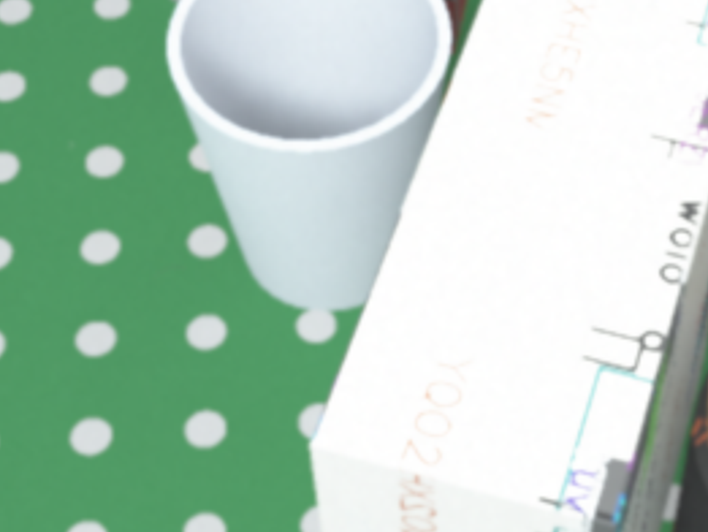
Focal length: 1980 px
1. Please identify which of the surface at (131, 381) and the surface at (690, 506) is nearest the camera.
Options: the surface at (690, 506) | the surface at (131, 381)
the surface at (690, 506)
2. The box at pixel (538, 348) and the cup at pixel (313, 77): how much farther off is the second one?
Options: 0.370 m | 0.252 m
0.252 m
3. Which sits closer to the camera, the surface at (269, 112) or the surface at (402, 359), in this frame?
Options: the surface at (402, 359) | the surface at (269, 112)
the surface at (402, 359)
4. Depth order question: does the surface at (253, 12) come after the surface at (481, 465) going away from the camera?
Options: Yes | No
Yes
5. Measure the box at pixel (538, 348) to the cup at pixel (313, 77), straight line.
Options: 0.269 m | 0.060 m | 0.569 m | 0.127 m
0.269 m
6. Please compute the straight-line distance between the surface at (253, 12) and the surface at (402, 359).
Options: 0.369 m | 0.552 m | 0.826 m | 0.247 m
0.247 m
